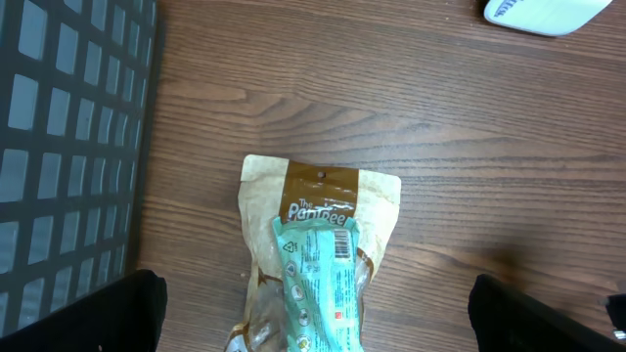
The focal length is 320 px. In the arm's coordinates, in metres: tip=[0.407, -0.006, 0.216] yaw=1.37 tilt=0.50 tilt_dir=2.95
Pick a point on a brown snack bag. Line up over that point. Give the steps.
Brown snack bag: pixel (323, 196)
Spot straight below the gripper: (314, 224)
Offset right in the image ≈ 0.008 m
Offset up in the image ≈ 0.024 m
Image right, in the arm's axes = (cos(yaw), sin(yaw)) = (cos(1.37), sin(1.37)) = (0.199, 0.980)
Image up, in the arm's axes = (-sin(yaw), cos(yaw)) = (-0.980, 0.199)
Move = offset right × image right + offset up × image up = 0.008 × (0.199, 0.980) + 0.024 × (-0.980, 0.199) = (-0.022, 0.013) m
New position = tip + move = (0.407, -0.006) + (-0.022, 0.013) = (0.385, 0.007) m
Length of the move = √((-0.022)² + 0.013²) = 0.026 m
Already lined up (within 0.02 m)? 0.026 ≥ 0.02, so no
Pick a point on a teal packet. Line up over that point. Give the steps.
Teal packet: pixel (323, 284)
Spot straight below the gripper: (314, 224)
Offset right in the image ≈ 0.008 m
Offset up in the image ≈ -0.049 m
Image right, in the arm's axes = (cos(yaw), sin(yaw)) = (cos(1.37), sin(1.37)) = (0.199, 0.980)
Image up, in the arm's axes = (-sin(yaw), cos(yaw)) = (-0.980, 0.199)
Move = offset right × image right + offset up × image up = 0.008 × (0.199, 0.980) + (-0.049) × (-0.980, 0.199) = (0.050, -0.002) m
New position = tip + move = (0.407, -0.006) + (0.050, -0.002) = (0.457, -0.008) m
Length of the move = √(0.050² + (-0.002)²) = 0.050 m
Already lined up (within 0.02 m)? 0.050 ≥ 0.02, so no
